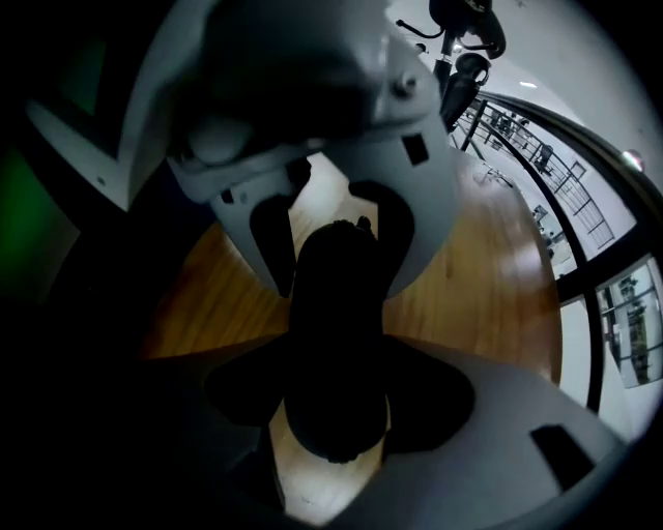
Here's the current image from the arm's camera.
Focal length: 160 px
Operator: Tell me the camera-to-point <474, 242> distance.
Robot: About 7.2 inches from the camera.
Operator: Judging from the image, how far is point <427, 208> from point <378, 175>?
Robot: Just about 1.2 inches.
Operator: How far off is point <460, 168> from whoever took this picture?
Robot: About 11.3 inches.
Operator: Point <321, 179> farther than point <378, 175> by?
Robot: 7.1 inches, approximately.
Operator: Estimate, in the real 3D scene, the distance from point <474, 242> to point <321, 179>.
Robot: Estimated: 10.1 inches.
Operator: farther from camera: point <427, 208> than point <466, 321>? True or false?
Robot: False
